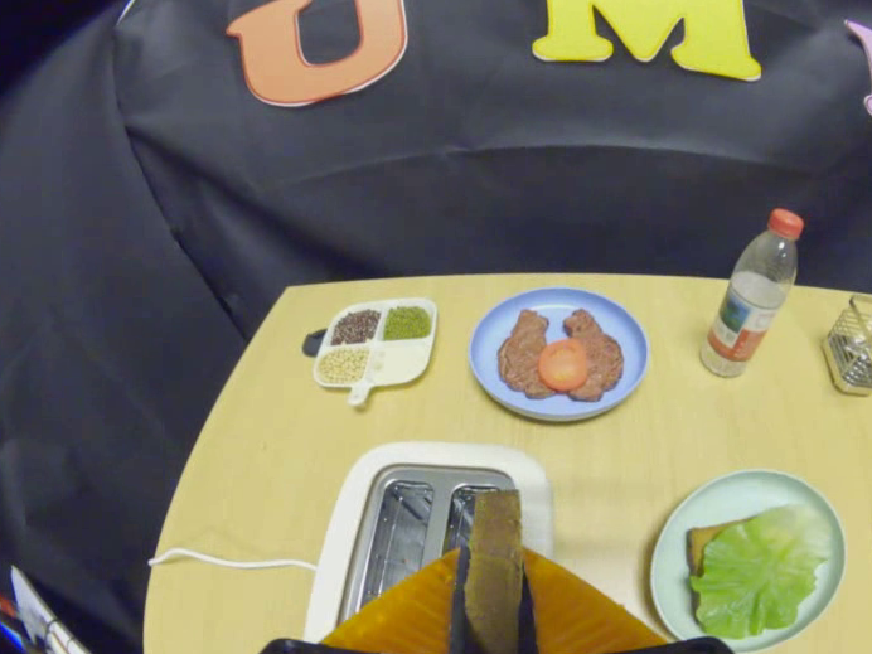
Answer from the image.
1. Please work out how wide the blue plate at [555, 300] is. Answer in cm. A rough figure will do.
21 cm
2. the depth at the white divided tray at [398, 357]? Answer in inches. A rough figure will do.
19 in
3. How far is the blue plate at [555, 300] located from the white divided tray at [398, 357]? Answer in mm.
216 mm
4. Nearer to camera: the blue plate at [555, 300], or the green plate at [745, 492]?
the green plate
